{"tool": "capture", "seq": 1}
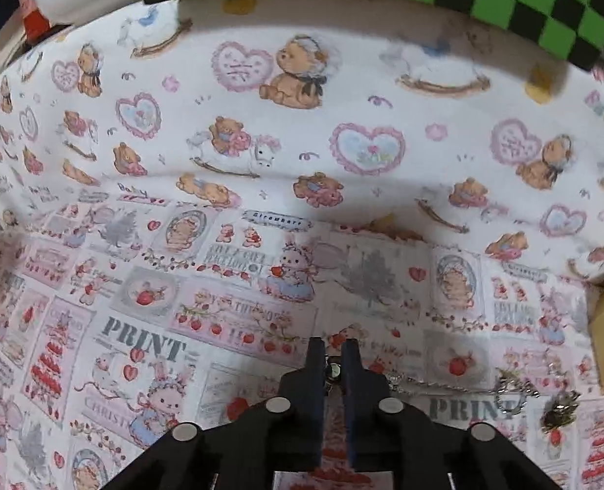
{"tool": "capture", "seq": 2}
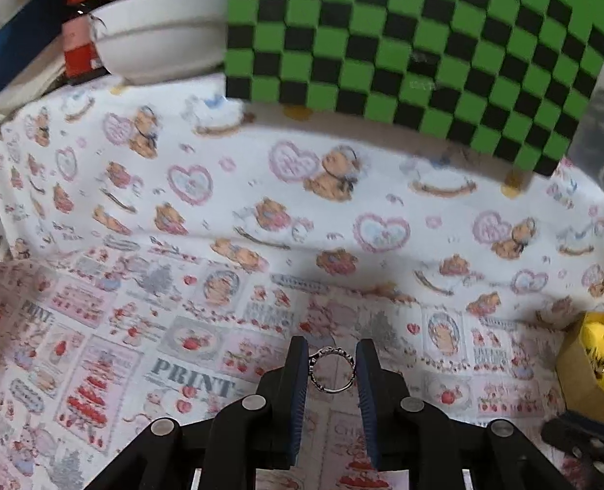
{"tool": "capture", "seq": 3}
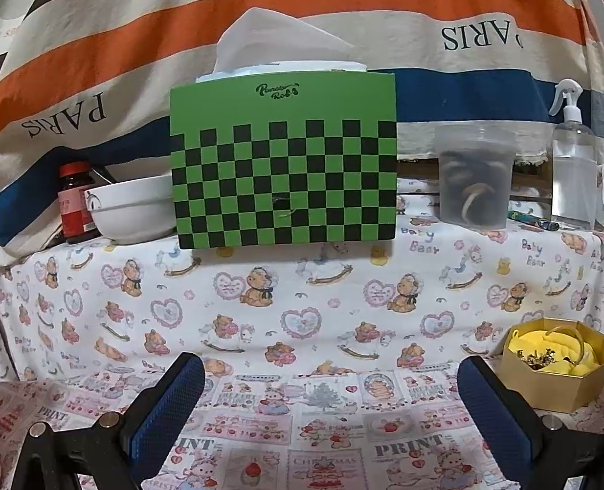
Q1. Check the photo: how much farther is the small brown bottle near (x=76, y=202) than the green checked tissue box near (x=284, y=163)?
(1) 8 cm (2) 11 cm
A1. 1

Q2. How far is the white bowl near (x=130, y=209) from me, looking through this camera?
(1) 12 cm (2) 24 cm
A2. 2

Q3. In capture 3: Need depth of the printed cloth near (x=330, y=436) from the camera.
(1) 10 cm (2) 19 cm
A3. 2

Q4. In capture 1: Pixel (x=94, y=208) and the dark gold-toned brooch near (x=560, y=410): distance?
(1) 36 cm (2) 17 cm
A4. 1

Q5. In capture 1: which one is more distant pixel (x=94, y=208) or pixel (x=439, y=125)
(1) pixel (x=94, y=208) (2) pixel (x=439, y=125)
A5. 1

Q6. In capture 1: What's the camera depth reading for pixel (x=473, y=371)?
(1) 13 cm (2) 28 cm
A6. 1

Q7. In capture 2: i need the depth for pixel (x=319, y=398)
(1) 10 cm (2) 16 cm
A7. 2

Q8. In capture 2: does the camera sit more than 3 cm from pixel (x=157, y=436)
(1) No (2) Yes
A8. 2

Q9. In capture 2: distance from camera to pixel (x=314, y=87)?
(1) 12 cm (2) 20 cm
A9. 1

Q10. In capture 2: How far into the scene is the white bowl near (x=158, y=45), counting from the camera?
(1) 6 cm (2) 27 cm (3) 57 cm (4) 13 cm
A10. 4

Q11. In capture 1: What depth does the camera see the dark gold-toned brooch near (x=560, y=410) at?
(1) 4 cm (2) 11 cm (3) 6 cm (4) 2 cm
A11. 2

